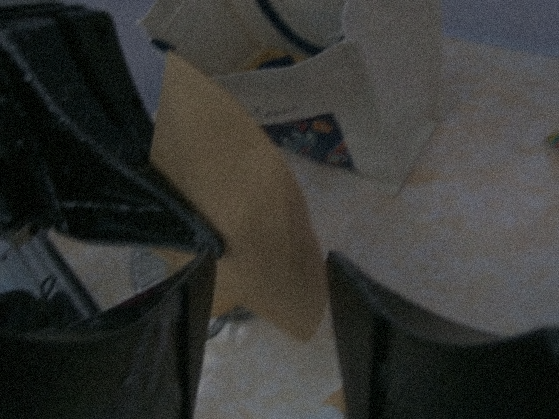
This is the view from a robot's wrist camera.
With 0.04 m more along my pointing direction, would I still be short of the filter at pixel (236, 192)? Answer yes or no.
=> no
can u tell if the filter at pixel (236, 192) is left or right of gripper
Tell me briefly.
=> It's left for the filter at pixel (236, 192).
